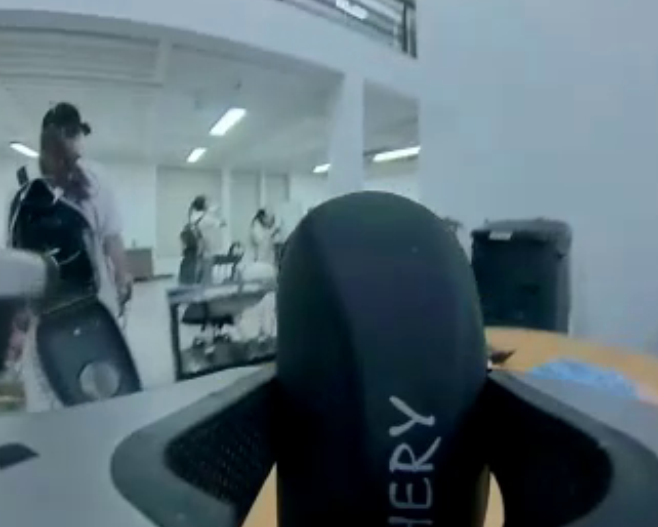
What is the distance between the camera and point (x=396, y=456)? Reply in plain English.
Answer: I'd say 9 cm.
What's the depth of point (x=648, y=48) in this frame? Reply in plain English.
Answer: Its depth is about 95 cm.
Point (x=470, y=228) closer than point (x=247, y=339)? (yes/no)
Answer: Yes.
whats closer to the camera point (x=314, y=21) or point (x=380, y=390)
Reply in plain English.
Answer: Point (x=380, y=390).
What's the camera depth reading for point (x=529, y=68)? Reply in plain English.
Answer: Close to 161 cm.
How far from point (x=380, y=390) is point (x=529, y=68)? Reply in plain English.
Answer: I get 248 cm.
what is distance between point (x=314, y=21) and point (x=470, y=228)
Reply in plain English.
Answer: It comes to 209 cm.
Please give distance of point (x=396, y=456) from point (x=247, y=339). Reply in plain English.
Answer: My estimate is 265 cm.
